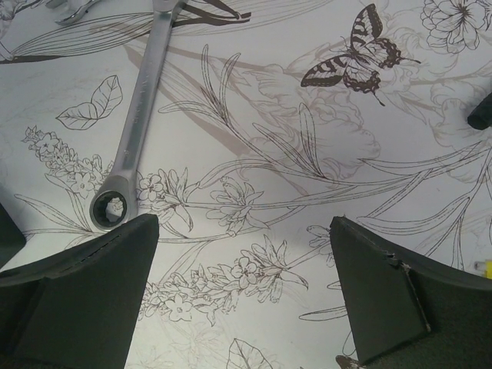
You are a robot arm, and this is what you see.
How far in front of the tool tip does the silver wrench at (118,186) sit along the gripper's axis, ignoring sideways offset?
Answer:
0.069 metres.
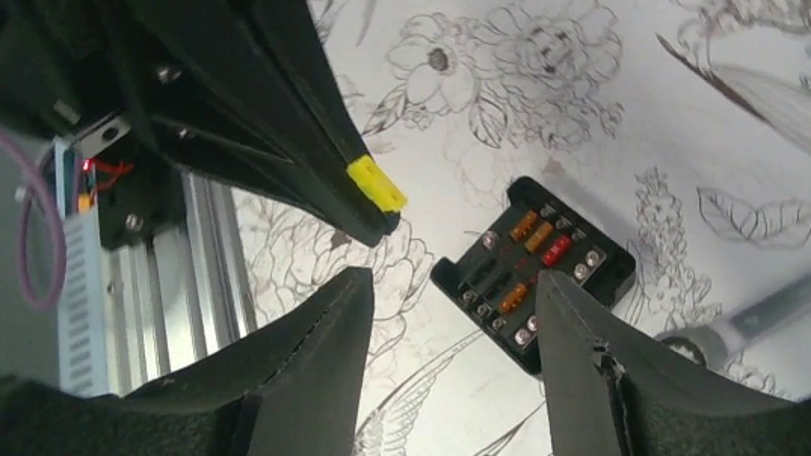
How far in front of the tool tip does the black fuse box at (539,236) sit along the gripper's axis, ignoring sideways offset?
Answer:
0.125 metres.
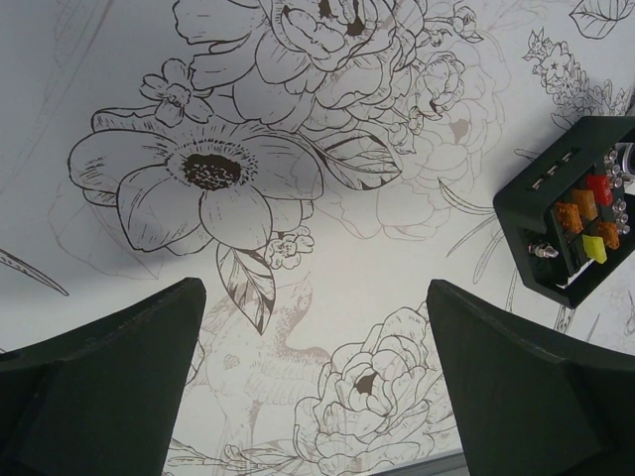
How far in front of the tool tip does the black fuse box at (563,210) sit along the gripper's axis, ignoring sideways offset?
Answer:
0.067 metres.
